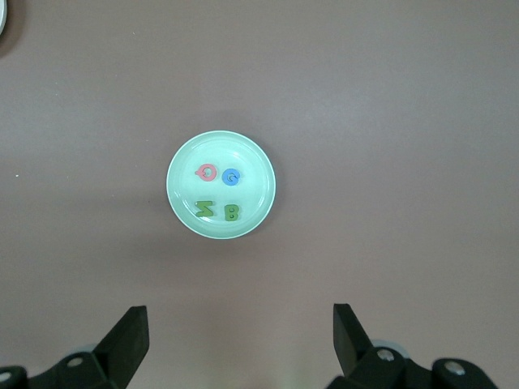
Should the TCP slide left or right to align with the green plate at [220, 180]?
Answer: Left
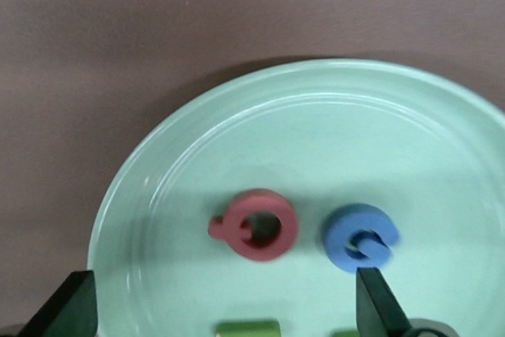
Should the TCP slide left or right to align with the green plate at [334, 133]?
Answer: Right
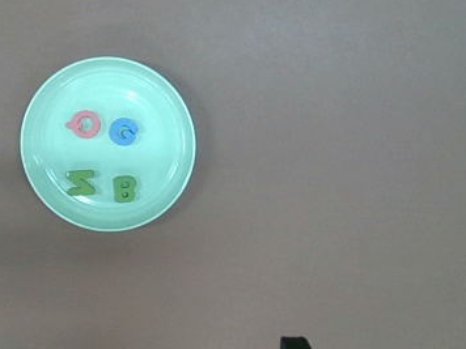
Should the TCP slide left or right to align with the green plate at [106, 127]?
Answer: Left
